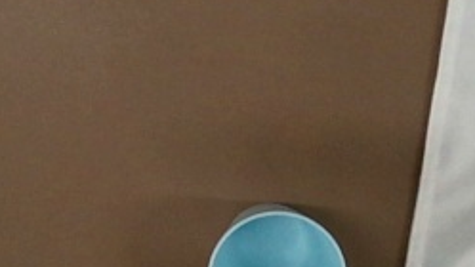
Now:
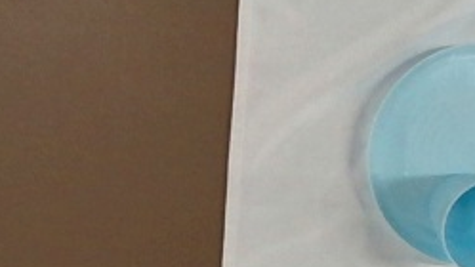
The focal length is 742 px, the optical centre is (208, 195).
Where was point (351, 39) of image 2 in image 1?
out of view
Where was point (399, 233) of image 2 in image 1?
out of view
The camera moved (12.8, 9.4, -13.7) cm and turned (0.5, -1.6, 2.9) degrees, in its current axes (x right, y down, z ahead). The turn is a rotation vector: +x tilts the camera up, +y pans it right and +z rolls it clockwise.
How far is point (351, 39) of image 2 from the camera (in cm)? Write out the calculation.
Same point in image 1: out of view, so can't triangulate
Estimated depth ≈ 60.9 cm
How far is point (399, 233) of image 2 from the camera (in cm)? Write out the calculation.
Same point in image 1: out of view, so can't triangulate
Estimated depth ≈ 62.6 cm
